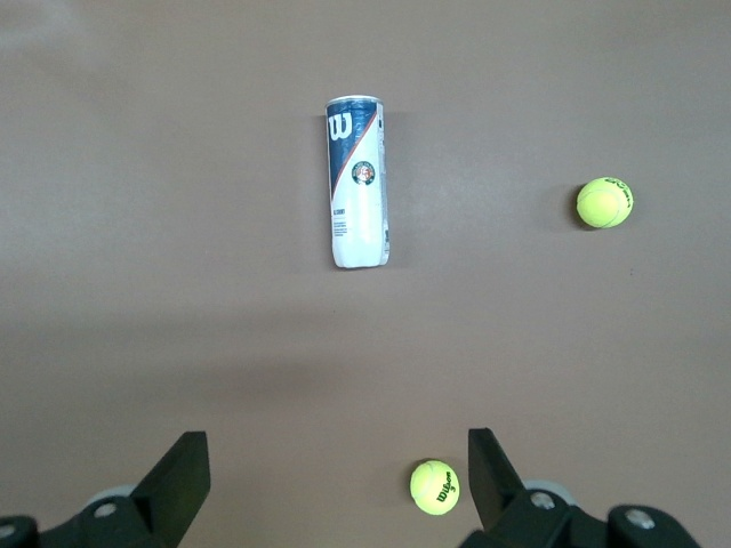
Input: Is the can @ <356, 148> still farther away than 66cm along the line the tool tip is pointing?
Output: No
